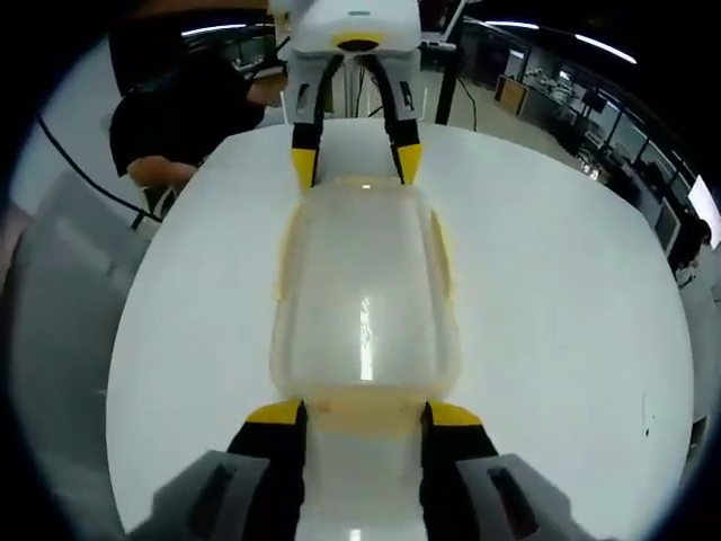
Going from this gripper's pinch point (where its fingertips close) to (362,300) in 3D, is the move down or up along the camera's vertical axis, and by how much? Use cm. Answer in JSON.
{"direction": "up", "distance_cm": 4.8}

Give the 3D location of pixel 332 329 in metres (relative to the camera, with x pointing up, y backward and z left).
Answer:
(-0.024, -0.136, 0.017)

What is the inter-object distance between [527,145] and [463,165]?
2830mm

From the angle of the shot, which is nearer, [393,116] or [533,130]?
[393,116]

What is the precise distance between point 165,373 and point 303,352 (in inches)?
4.52

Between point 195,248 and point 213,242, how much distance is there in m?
0.02

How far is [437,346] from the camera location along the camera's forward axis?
135 mm

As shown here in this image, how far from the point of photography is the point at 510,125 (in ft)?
6.99

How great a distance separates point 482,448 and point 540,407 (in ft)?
0.32

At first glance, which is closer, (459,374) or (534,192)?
(459,374)

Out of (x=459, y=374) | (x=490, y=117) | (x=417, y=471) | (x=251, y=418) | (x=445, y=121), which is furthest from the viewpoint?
(x=490, y=117)

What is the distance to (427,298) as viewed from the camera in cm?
14.6

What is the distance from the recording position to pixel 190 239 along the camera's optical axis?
0.18 metres

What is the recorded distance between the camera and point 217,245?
17.7cm

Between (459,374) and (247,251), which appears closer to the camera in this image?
(459,374)

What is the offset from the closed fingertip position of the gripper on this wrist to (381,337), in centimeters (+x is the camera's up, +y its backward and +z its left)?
(2.8, -0.5, 0.0)

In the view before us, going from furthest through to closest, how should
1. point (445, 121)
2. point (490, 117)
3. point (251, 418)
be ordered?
point (490, 117), point (445, 121), point (251, 418)

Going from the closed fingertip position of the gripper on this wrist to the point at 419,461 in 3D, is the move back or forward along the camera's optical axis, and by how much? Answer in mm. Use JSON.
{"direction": "back", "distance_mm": 24}

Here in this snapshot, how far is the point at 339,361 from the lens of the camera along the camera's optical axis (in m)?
0.13

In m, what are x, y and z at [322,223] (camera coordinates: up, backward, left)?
(0.050, -0.176, 0.030)

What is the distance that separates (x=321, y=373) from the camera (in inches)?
4.81

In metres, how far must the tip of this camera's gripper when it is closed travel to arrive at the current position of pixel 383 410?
0.02

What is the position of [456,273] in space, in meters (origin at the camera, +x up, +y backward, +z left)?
(0.012, -0.162, -0.069)

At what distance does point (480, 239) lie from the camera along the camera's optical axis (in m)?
0.18

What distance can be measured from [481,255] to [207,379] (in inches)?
8.69

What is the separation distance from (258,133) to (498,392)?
0.44 meters

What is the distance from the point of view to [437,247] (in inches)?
6.55
